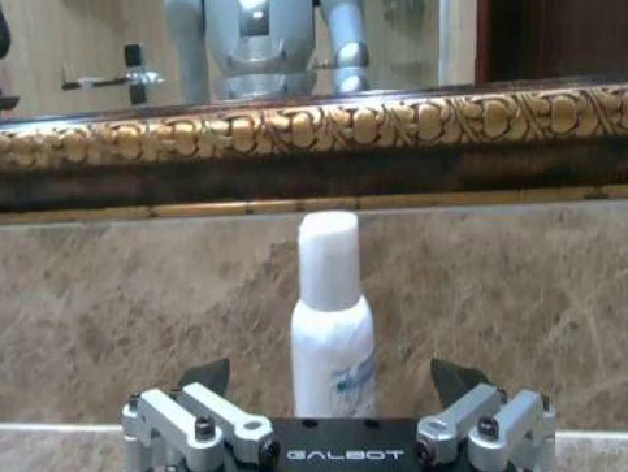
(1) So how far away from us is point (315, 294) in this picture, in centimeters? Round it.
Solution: Point (315, 294) sits 18 centimeters from the camera.
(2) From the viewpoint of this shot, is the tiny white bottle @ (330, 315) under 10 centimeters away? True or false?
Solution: False
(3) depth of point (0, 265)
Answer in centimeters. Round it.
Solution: Point (0, 265) has a depth from the camera of 32 centimeters.
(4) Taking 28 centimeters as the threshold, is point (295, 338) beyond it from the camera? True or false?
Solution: False
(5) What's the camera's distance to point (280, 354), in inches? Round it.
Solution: Point (280, 354) lies at roughly 12 inches from the camera.
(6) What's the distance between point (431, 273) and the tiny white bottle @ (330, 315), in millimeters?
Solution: Straight-line distance, point (431, 273) to the tiny white bottle @ (330, 315): 129 millimeters.
